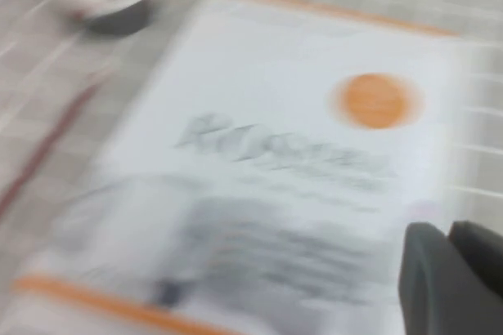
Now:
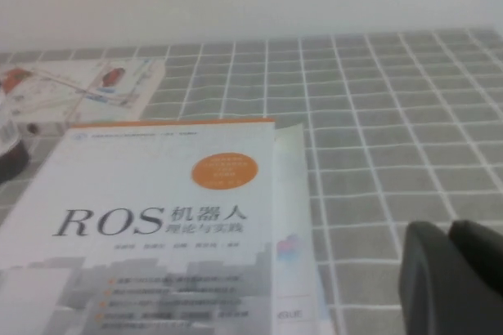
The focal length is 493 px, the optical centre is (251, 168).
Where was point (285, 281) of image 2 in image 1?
hidden
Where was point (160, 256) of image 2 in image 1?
[284, 204]
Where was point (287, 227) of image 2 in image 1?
[427, 190]
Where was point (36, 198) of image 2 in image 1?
[161, 91]
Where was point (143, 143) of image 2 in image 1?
[279, 38]
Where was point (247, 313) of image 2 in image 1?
[366, 302]
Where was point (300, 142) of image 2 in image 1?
[464, 69]
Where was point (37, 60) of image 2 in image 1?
out of view
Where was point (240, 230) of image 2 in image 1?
[375, 191]
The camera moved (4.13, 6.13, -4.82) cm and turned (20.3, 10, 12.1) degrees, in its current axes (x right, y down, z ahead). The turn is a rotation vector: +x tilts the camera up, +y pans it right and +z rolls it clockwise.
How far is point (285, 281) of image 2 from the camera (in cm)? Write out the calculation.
In image 1: hidden, so can't triangulate
Depth by eye ≈ 30.4 cm
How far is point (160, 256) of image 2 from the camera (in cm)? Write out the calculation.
In image 1: (284, 204)
Lens distortion: small
Without the rotation = (284, 204) rotated by (-20.3, -10, -12.1) degrees = (224, 393)
Parallax in y = 393 - 256 = 137 px
Pixels from centre = 393 - 168 = 225 px
Depth = (focal length · move down - pixels from centre · move ahead) / parallax = (493 · 6.13 - 225 · (-4.82)) / 137 = (3022.09 - (-1084.5)) / 137 = 4106.59 / 137 = 30.0 cm
